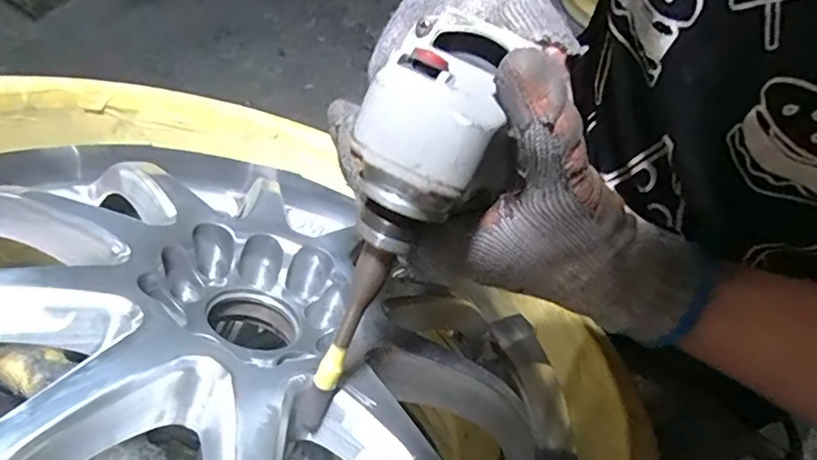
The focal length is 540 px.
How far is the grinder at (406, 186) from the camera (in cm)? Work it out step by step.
Endpoints: (391, 56), (315, 433)
True span ≈ 17.8 cm
Span in pixels = √((391 - 315)² + (433 - 56)²) = 385 px
Distance from the camera = focal length · true span / span in pixels = 540 · 17.8 / 385 = 25.0 cm
